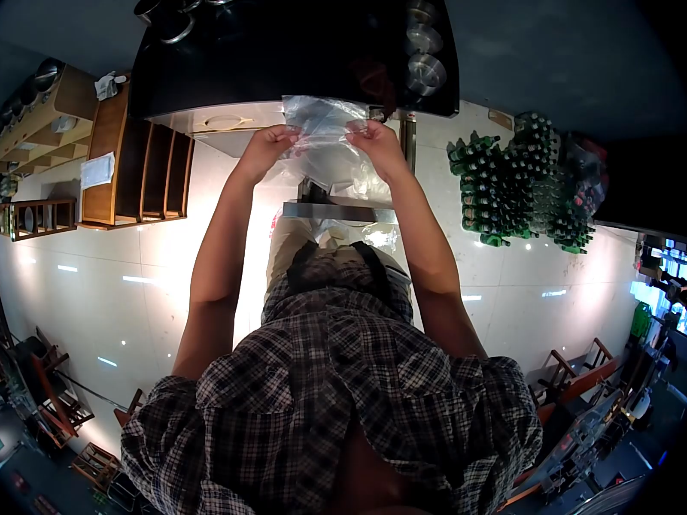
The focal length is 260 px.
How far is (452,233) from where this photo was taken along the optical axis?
146.0cm

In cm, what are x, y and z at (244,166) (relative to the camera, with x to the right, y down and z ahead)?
(-15.3, -14.3, 37.2)

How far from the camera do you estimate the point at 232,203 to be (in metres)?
0.368

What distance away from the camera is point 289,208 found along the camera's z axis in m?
0.664

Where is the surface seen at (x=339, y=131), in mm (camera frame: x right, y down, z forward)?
(-4, -218, 419)

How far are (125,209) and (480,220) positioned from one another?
5.971 feet

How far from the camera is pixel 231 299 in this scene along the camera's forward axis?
1.230ft

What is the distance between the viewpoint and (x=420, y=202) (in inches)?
15.93

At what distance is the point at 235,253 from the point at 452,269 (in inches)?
13.48

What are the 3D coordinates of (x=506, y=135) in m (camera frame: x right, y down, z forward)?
(1.167, -0.828, 1.435)

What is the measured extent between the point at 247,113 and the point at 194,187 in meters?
0.880

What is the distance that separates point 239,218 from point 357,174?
0.470m

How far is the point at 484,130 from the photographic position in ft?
4.646

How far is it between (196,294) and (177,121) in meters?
1.295

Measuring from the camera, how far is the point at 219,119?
0.658m

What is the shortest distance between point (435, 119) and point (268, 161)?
1.376 m

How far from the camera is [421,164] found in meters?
1.447

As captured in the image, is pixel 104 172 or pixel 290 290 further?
pixel 104 172

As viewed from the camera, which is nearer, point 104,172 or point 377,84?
point 377,84

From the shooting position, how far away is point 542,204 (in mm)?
1401
